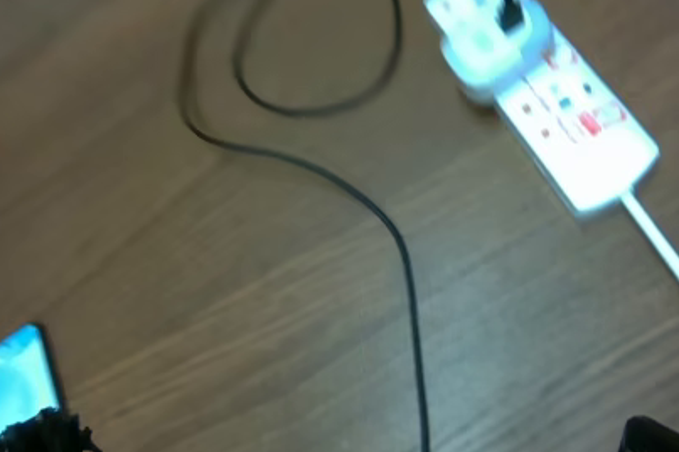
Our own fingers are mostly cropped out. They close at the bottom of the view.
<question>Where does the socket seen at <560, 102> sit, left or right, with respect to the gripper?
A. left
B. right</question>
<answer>B</answer>
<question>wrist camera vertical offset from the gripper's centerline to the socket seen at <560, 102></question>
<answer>0.5cm up.</answer>
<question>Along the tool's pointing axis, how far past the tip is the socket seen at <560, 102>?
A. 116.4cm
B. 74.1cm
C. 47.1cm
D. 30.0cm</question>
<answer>D</answer>
